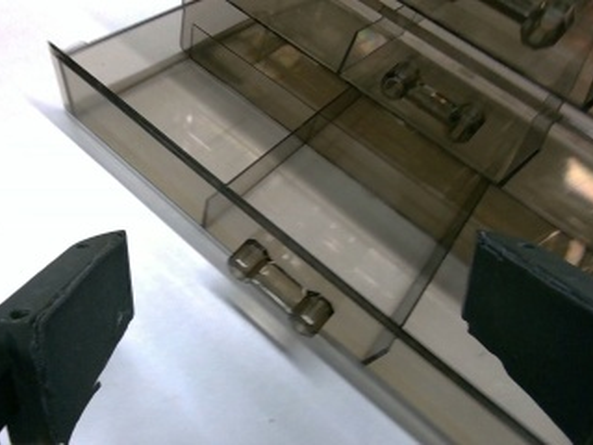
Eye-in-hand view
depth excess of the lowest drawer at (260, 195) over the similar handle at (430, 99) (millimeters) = 23
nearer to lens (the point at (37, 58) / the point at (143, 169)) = point at (143, 169)
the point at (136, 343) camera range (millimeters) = 115
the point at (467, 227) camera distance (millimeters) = 162
